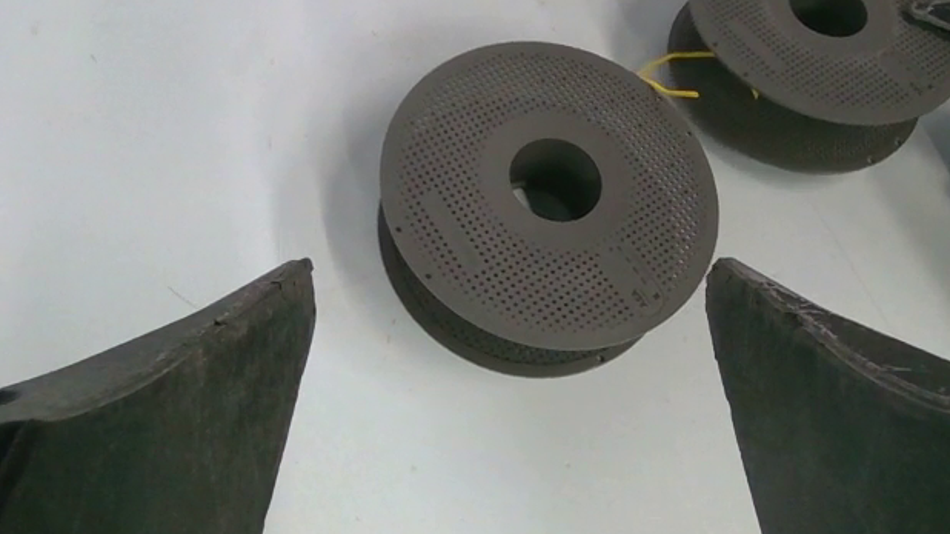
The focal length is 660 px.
Moving the big spool near 823,79 away from the photo's centre by pushing: which side is the pusher on, right or left?
left
If the big spool near 823,79 were nudged toward the picture's centre line, which way would it travel, right or left?
left
